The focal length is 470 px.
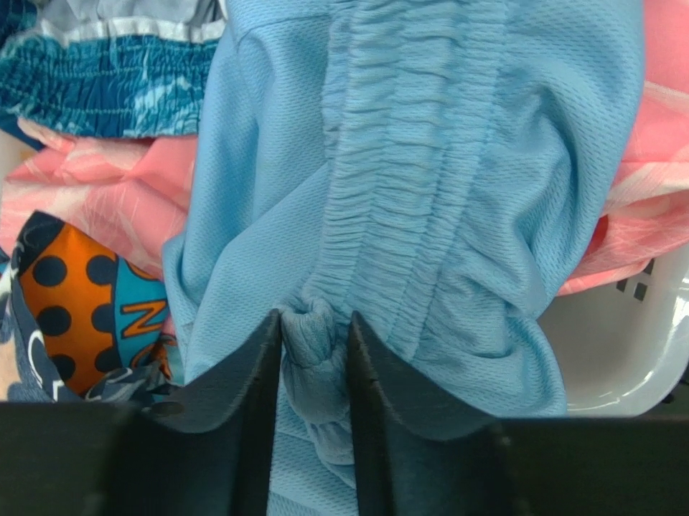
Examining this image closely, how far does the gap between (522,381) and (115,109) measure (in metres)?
0.217

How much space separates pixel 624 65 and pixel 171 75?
0.189 m

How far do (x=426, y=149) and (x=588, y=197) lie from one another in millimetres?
45

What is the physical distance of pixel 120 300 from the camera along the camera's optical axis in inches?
7.58

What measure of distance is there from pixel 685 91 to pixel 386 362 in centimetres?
10.8

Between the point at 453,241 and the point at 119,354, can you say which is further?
the point at 119,354

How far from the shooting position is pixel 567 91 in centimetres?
12.3

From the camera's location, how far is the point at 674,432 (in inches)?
1.35

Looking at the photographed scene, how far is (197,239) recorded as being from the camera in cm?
19.0

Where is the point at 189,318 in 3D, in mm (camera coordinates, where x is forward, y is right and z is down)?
(184, -62, 24)

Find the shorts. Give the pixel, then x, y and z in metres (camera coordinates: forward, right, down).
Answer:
[423,161], at (0.131, 0.022, -0.027)

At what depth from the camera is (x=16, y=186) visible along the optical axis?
23.2cm

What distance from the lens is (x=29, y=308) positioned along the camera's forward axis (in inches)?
6.73

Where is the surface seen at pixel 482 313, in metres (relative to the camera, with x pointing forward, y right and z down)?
(0.138, 0.040, 0.016)

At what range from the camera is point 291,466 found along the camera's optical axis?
0.480ft

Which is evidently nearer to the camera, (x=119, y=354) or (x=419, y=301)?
(x=419, y=301)

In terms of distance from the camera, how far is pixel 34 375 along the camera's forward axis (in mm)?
158

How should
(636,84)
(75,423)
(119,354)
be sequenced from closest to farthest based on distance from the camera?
(75,423)
(636,84)
(119,354)
